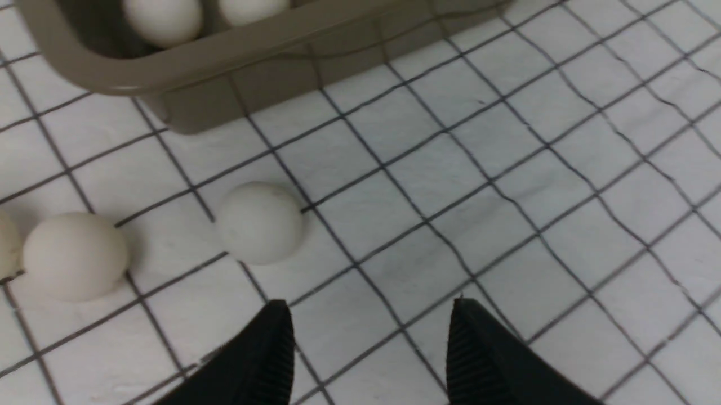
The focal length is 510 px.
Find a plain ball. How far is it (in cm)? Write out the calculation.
Position in the image: (259, 218)
Edge pixels: (220, 236), (299, 210)
Span in pixels = sqrt((299 - 220)**2 + (236 - 210)**2) = 83 px
Physical span ~ 4.1 cm
Distance = focal length * physical span / span in pixels = 510 * 4.1 / 83 = 25.2 cm
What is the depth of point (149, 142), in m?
0.287
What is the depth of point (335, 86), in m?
0.322
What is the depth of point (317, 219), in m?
0.280
